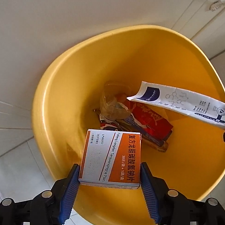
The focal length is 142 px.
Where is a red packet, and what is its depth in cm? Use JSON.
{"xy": [150, 120], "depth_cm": 27.7}
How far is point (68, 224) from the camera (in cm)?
60.0
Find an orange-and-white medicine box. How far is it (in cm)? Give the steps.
Position in the image: (111, 162)
Endpoints: (82, 157), (140, 161)
Apparent span = sqrt((140 - 82)^2 + (161 - 157)^2) = 58 px
Actual span: about 4.8 cm
Depth = focal length * actual span / apparent span = 142 * 4.8 / 58 = 11.8 cm
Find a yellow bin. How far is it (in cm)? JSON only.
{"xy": [56, 109], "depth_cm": 14.1}
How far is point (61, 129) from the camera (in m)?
0.154
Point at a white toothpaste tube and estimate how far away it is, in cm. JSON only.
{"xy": [187, 104], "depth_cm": 13.5}
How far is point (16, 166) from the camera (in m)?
0.571
